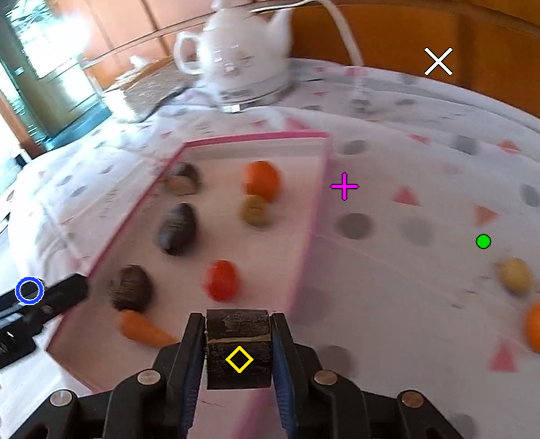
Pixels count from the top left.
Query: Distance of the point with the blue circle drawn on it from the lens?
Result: It's about 0.173 metres away.
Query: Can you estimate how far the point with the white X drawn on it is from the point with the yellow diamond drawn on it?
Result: roughly 0.469 metres
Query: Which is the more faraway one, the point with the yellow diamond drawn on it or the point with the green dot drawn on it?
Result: It's the point with the green dot drawn on it.
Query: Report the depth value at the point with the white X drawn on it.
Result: The camera is 0.343 metres from the point with the white X drawn on it.
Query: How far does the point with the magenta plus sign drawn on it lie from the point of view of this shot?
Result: 0.279 metres.
